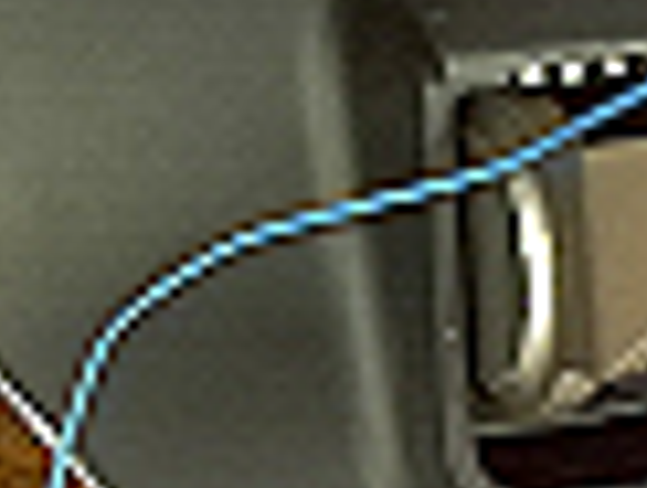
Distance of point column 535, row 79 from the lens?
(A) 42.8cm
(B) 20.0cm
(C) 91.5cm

A

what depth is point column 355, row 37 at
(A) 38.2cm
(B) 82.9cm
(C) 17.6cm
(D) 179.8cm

A

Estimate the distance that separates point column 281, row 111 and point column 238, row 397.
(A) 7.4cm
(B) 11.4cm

B

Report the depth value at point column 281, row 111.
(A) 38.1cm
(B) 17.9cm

A

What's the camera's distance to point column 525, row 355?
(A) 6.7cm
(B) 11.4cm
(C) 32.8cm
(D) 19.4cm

C

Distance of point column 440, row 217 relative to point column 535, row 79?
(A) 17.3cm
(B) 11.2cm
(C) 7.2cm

B

